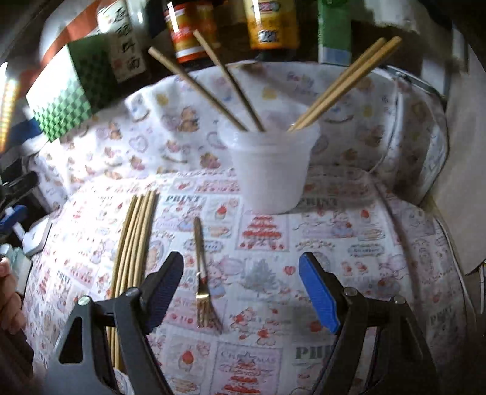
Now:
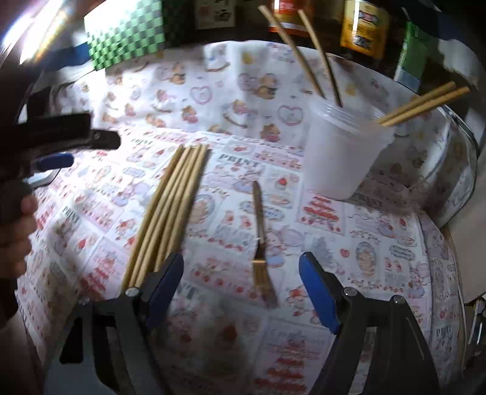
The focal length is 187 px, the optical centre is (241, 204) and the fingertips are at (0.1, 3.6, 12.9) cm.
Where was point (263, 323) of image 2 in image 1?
[213, 347]
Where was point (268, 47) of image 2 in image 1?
[176, 83]
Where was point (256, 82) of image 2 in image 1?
[178, 119]
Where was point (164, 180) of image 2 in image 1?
[123, 234]
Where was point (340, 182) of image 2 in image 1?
[275, 198]
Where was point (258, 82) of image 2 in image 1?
[179, 119]
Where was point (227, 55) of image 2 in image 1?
[145, 102]
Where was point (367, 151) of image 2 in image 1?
[292, 161]
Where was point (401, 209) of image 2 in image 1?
[361, 200]
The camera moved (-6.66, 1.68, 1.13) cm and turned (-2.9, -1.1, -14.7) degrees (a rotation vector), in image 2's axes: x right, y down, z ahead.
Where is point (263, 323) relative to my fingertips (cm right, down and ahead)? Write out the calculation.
Match in image 1: (213, 347)
Lens distortion: too large to triangulate
Depth by eye ≈ 11.7 cm
Right of the camera ≈ 1.6 cm
Down from the camera ≈ 8.7 cm
Offset = (right, down, depth) − fingertips = (1.6, 8.7, 11.7) − (0.1, 3.6, 12.9) = (1.5, 5.1, -1.2) cm
Between the fingers? no
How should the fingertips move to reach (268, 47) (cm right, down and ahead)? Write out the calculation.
Match in image 1: (176, 83)
Lens distortion: too large to triangulate
Depth by eye ≈ 16.2 cm
Right of the camera ≈ 3.2 cm
Down from the camera ≈ -18.8 cm
Offset = (right, down, depth) − fingertips = (3.2, -18.8, 16.2) − (0.1, 3.6, 12.9) = (3.1, -22.4, 3.3) cm
Between the fingers? no
